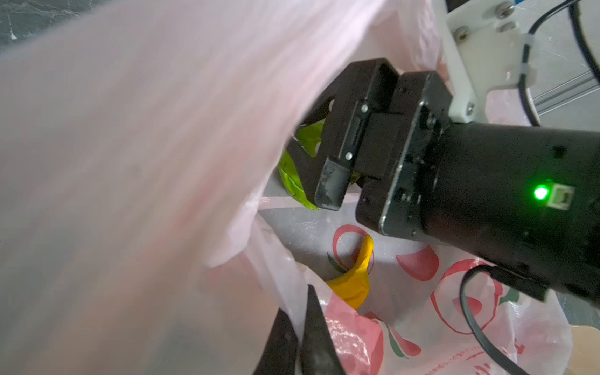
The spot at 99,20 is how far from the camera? Somewhere near 0.184 meters.
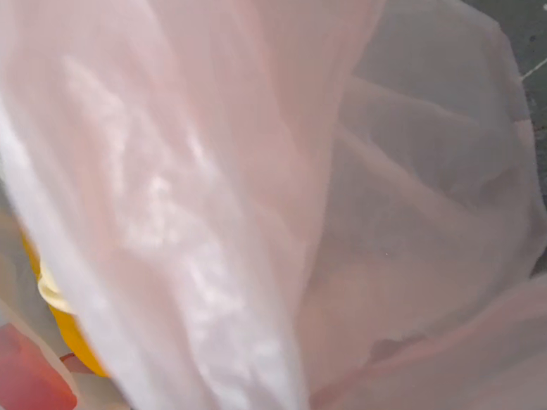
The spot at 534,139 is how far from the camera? Somewhere near 0.190 meters.
